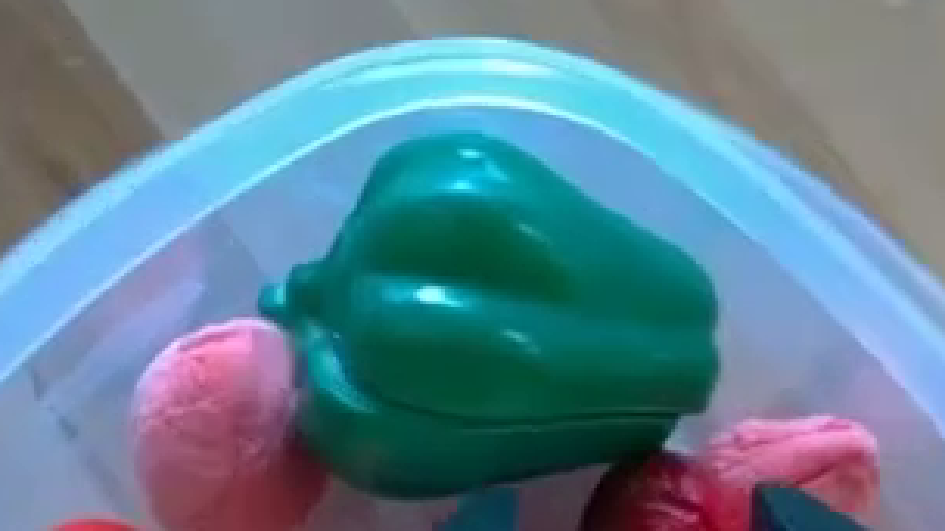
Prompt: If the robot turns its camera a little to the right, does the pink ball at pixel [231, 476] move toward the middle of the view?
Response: no

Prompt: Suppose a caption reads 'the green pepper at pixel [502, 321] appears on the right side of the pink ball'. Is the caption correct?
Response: yes

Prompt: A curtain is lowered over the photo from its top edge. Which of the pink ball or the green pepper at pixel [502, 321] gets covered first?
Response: the green pepper

